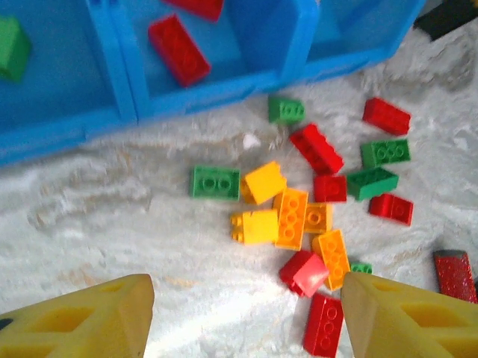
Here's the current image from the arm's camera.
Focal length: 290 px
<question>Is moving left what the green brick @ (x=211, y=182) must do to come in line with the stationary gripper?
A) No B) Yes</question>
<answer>A</answer>
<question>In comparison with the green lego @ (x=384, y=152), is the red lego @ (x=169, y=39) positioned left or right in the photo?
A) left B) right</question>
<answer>A</answer>
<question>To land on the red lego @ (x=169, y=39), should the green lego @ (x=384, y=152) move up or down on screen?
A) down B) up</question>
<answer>B</answer>
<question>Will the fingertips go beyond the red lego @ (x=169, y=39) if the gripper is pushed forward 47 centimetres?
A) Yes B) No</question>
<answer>A</answer>
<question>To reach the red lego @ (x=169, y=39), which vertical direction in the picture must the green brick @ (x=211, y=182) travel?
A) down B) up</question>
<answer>B</answer>
